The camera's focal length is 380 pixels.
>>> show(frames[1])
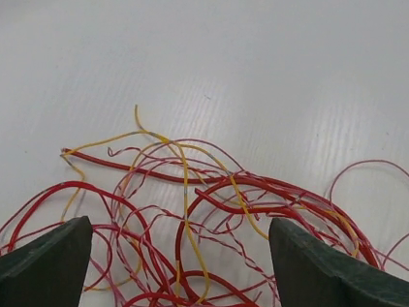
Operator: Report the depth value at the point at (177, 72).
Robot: ~280 millimetres
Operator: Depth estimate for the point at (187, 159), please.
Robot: ~256 millimetres
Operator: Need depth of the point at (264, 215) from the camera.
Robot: ~245 millimetres
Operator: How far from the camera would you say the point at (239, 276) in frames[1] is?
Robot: ~230 millimetres
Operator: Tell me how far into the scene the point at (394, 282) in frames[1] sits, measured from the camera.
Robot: ~81 millimetres
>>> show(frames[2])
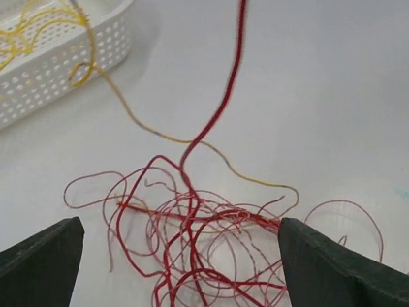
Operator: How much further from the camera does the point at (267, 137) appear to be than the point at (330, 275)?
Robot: ~326 millimetres
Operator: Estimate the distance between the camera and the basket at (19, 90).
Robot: ~409 millimetres
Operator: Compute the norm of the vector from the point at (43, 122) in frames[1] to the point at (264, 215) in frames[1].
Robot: ~162 millimetres
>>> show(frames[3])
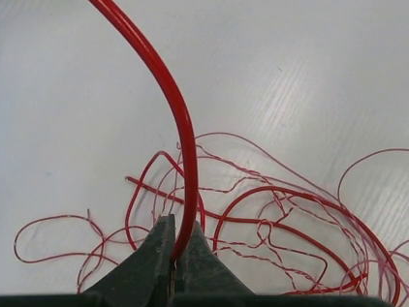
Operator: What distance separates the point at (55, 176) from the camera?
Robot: ~316 millimetres
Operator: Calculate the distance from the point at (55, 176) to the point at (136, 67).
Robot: ~119 millimetres
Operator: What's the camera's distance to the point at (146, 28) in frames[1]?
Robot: ~293 millimetres
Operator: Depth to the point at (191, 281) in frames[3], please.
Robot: ~82 millimetres
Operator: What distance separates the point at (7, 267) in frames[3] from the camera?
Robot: ~295 millimetres
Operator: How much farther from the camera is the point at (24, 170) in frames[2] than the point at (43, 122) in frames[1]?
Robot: 150 millimetres
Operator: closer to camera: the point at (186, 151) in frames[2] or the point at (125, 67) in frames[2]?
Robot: The point at (186, 151) in frames[2]
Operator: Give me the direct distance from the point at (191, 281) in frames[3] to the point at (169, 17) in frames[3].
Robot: ~312 millimetres
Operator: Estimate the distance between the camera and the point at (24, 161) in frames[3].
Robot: ~322 millimetres
